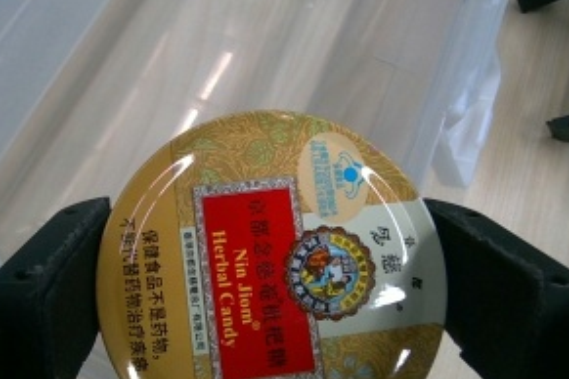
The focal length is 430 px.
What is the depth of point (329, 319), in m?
0.080
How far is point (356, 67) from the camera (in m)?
0.274
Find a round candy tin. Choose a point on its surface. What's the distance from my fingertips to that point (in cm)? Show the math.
Where the fingertips would meet: pixel (263, 225), depth ≈ 11.4 cm
Round candy tin: pixel (270, 280), depth ≈ 8.1 cm
Ahead = object depth - fingertip depth = 8.1 - 11.4 = -3.3 cm
Right of the fingertips ≈ -0.1 cm
Down from the fingertips ≈ 0.8 cm
Straight-line distance = √(ahead² + right² + down²) = √((-3.3)² + (-0.1)² + 0.8²) = 3.4 cm
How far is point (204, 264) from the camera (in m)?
0.081
